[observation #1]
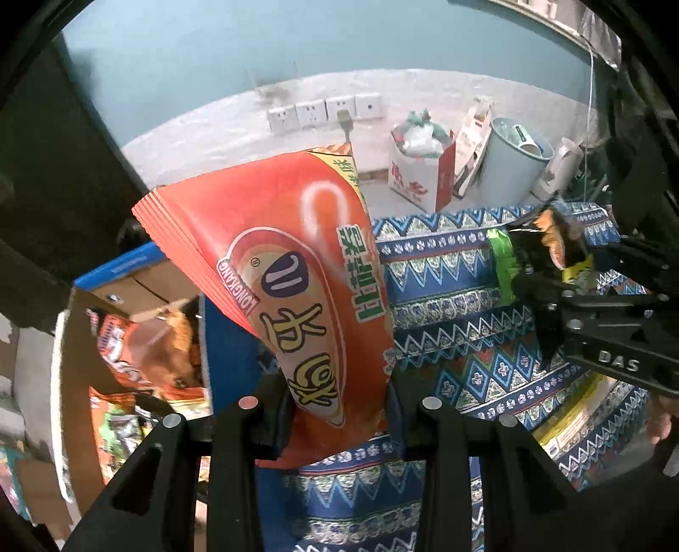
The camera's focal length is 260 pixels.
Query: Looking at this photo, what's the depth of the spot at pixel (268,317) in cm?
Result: 7.8
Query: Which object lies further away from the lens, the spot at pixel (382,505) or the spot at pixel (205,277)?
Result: spot at pixel (382,505)
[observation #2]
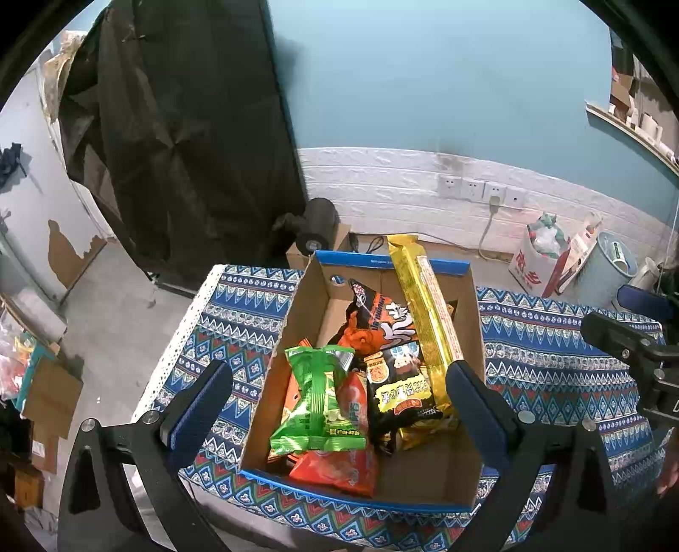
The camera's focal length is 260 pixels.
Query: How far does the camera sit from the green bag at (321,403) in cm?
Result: 20.4
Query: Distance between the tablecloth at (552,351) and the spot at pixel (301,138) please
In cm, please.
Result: 94.0
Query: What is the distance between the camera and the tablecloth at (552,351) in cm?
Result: 31.8
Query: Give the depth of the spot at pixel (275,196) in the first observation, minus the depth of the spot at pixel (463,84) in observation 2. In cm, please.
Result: -44.2
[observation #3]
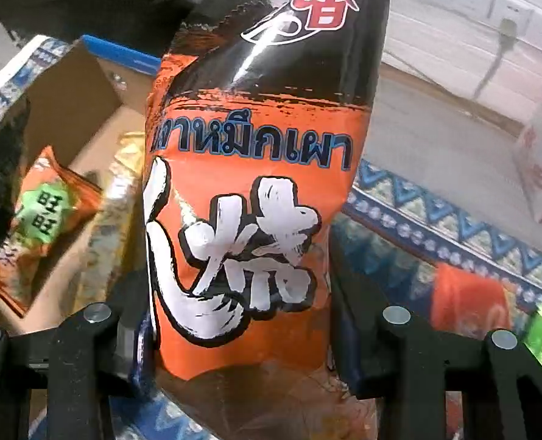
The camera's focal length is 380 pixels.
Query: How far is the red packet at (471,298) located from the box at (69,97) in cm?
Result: 41.6
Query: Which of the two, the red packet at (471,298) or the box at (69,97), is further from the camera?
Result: box
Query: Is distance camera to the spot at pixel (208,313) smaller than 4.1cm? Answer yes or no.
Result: no
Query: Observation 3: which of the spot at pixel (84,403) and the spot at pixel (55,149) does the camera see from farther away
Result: spot at pixel (55,149)
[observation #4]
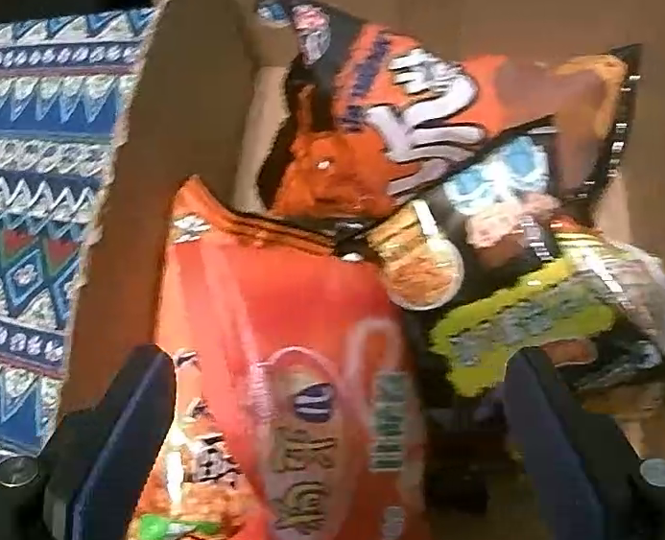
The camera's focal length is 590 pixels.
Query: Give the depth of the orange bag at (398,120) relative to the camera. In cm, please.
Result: 20.7
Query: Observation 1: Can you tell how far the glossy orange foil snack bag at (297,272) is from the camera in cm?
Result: 7.9
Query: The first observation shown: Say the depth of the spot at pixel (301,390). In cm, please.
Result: 8.4
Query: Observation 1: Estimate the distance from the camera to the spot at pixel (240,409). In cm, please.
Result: 7.2
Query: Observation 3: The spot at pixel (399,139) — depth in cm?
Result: 81.0
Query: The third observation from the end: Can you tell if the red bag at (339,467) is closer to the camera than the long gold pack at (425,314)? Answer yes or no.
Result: yes
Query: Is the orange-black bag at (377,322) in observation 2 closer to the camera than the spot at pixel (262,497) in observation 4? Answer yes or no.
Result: no
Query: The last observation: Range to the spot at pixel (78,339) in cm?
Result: 18.1
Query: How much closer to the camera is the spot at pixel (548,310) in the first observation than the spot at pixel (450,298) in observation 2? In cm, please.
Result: 25.3
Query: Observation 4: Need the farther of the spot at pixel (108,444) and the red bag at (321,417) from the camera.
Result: red bag at (321,417)
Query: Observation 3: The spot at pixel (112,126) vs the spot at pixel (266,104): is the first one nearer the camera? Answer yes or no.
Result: no
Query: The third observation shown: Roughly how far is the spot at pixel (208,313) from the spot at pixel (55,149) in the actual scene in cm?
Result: 35.5
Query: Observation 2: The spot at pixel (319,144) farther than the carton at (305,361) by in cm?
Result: 56.4
